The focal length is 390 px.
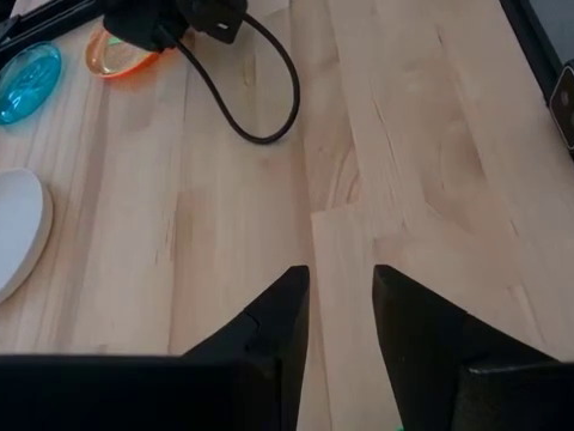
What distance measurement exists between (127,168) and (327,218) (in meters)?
0.261

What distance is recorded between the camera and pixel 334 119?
36.5 centimetres

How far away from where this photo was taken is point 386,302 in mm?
90

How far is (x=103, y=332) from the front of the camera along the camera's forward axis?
0.374 m

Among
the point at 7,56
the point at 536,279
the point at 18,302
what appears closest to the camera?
the point at 536,279

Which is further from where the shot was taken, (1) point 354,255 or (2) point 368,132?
(2) point 368,132

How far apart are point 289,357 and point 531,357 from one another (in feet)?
0.128

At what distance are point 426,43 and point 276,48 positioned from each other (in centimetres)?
15.4

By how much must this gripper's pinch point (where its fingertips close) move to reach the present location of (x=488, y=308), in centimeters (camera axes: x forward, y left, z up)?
(14.4, -11.9, -4.3)

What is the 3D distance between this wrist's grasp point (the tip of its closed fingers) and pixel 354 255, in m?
0.200

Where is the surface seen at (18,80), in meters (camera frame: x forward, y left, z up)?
(0.647, 0.430, 0.216)

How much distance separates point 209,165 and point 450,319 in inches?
14.16

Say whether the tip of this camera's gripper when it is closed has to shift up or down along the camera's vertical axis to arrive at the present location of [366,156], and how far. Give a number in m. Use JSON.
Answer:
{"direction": "up", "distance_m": 0.072}

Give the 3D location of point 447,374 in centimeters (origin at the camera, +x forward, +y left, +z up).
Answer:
(6.2, -2.7, -2.6)

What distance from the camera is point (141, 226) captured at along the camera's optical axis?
1.344 ft

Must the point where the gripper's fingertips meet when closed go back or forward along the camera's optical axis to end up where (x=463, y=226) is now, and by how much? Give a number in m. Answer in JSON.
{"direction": "forward", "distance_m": 0.170}

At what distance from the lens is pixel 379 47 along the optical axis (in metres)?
0.379

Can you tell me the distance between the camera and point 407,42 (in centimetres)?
36.8

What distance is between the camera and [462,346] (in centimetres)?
6.1

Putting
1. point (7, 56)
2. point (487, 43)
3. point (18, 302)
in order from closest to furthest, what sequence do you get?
point (487, 43)
point (18, 302)
point (7, 56)

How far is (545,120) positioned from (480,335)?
28.9 centimetres

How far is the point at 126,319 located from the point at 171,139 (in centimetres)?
19.9

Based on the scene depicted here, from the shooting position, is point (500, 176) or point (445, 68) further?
point (445, 68)

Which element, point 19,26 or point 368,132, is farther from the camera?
point 19,26

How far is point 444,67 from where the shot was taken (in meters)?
0.338

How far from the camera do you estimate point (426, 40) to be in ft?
1.178

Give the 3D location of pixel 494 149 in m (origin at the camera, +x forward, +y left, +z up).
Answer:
(0.291, -0.161, 0.052)
